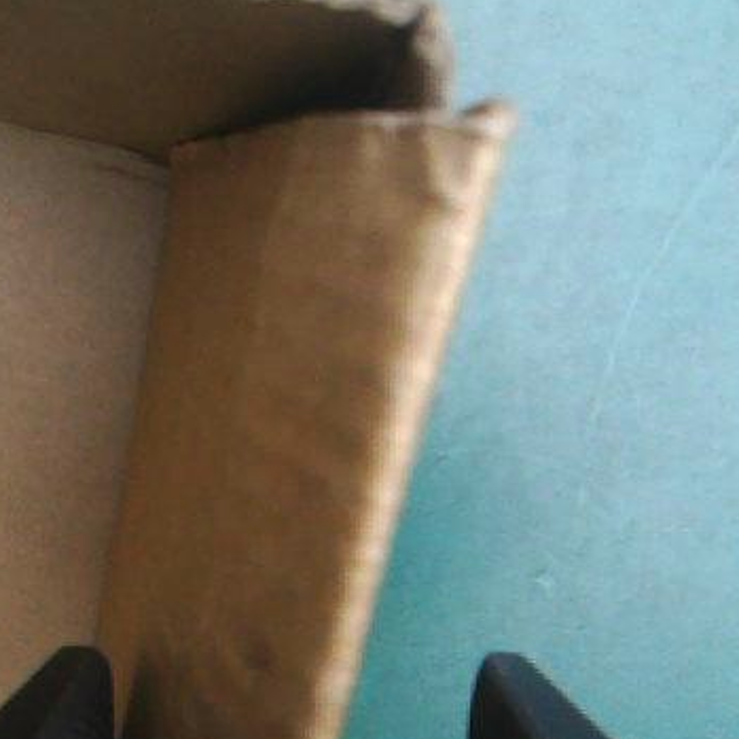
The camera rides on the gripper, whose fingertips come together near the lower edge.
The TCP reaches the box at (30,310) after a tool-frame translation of 3.9 centimeters left, 3.7 centimeters up and 5.3 centimeters forward.
